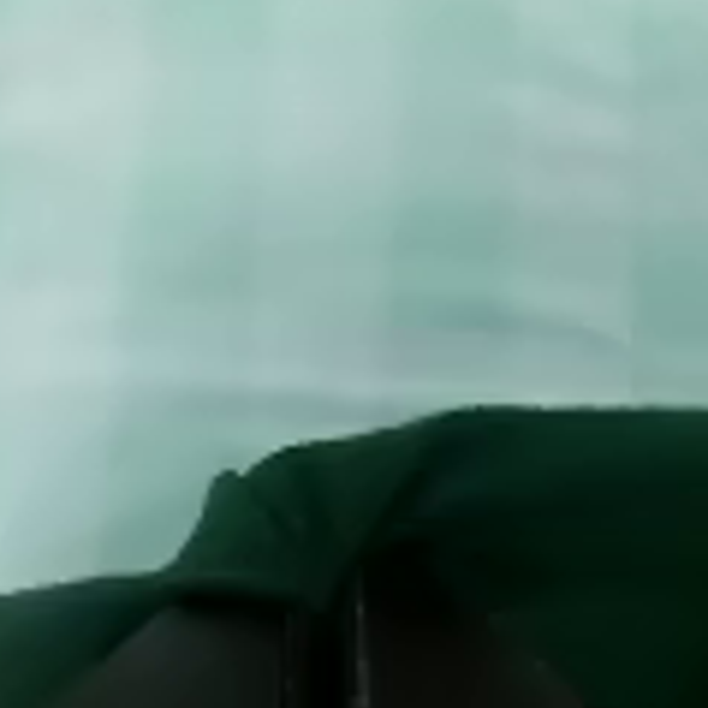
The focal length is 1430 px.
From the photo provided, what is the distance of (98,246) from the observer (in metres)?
0.42

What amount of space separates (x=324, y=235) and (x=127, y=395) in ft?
0.25

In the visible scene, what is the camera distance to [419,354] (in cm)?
42.6

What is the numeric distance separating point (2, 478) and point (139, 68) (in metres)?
0.13

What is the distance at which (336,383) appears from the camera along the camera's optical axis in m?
0.42

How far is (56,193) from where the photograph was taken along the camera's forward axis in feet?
1.39

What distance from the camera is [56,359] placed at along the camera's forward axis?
0.41 meters

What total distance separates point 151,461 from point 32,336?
50 millimetres

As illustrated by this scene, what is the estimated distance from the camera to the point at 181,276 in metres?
0.42

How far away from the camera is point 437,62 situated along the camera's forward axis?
0.45 m

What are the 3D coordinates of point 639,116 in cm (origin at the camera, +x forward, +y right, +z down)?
(45.6, 9.1, -7.6)

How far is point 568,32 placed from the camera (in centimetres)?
46.1

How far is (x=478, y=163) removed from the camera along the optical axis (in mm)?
445

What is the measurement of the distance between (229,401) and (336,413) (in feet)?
0.10

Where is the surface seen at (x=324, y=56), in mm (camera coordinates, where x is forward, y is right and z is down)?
(444, -9, -93)

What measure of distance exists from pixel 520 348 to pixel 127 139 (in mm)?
134

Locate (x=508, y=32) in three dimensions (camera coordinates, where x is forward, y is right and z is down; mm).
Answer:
(458, 50, -103)

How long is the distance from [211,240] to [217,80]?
0.05 m
